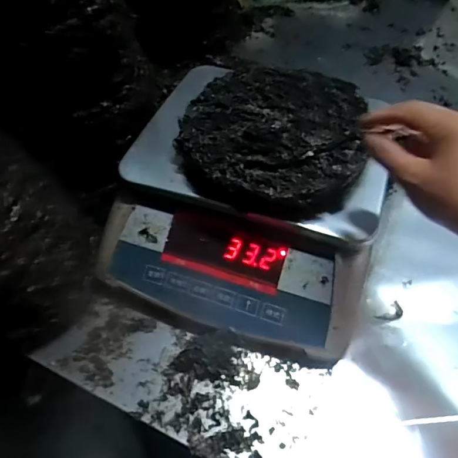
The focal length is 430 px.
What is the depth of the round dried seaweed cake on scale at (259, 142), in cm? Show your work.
Endpoints: (174, 147), (363, 147)
True span: about 20.9 cm
Span in pixels = 363 - 174 = 189 px
Distance from the camera = focal length * true span / span in pixels = 430 * 20.9 / 189 = 47.6 cm
